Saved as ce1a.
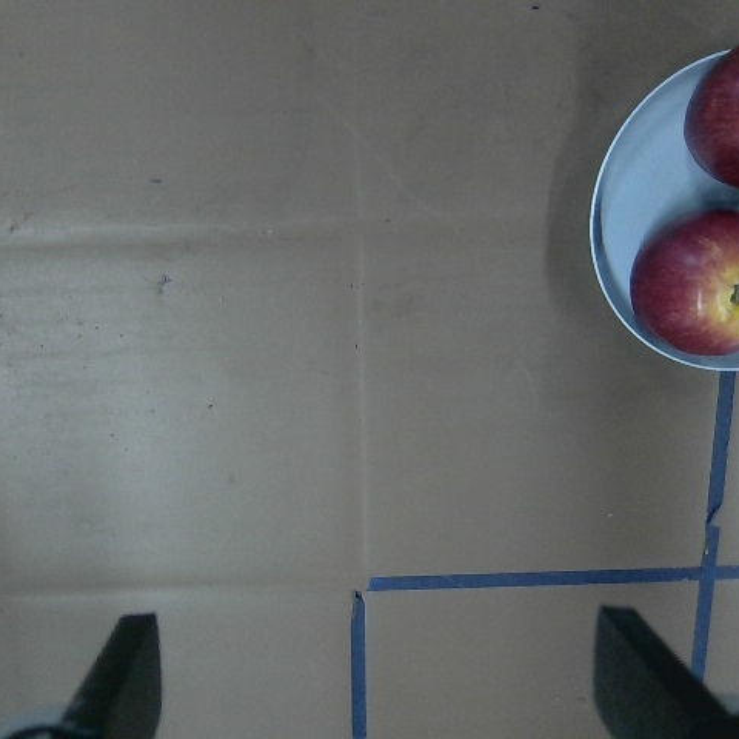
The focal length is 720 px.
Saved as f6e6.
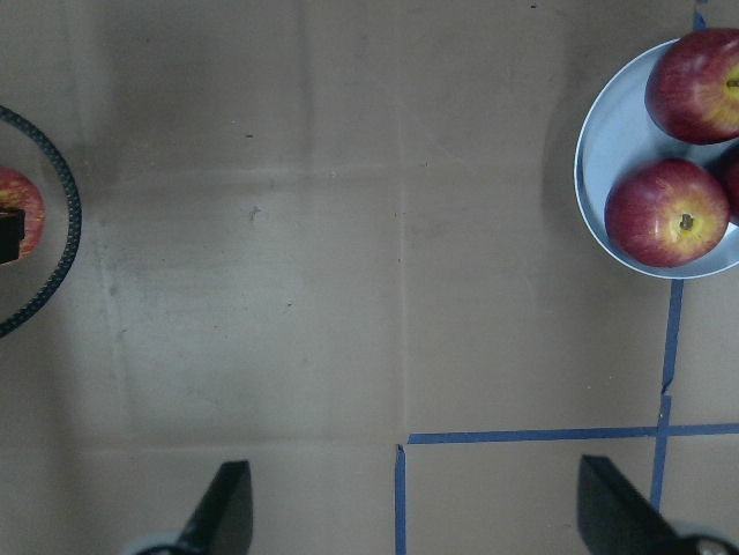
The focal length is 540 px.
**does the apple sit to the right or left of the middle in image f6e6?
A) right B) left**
A

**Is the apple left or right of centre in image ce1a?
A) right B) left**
A

